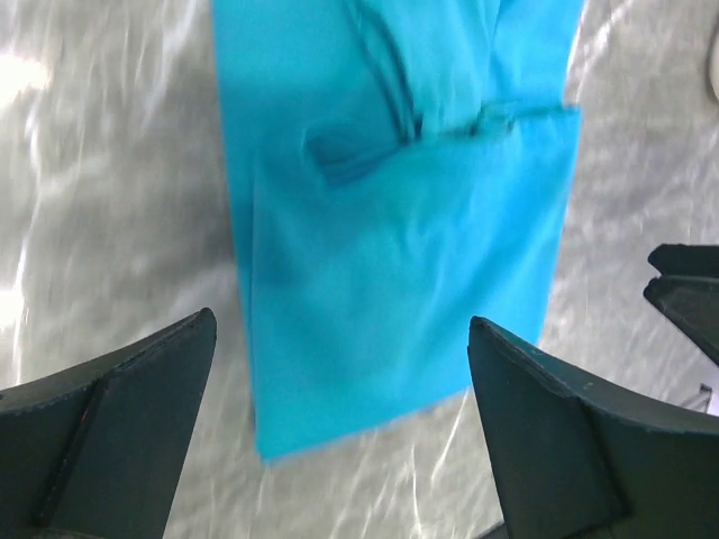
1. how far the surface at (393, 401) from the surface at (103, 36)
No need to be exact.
23 centimeters
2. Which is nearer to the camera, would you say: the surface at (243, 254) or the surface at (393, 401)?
The surface at (243, 254)
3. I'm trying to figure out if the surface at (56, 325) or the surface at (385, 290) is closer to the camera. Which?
The surface at (56, 325)
